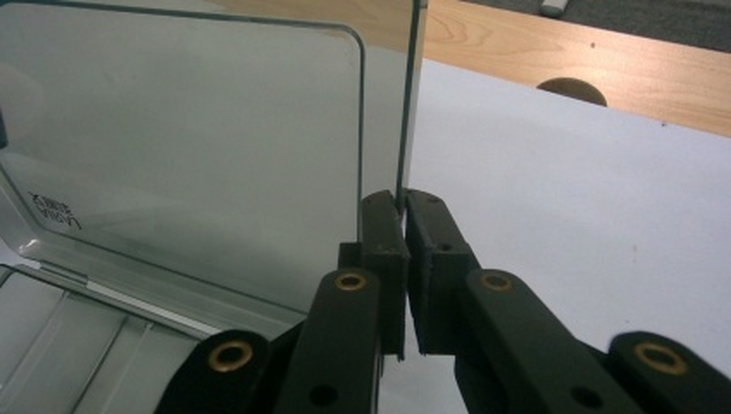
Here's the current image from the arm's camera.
Query: Based on this photo, what's the distance between the white mat at column 587, row 188 and the spot at column 587, row 247? Measure in metres.
Result: 0.036 m.
Query: Find the distance between the spot at column 597, row 304 and the camera. Measure in metres.
Result: 0.180 m.
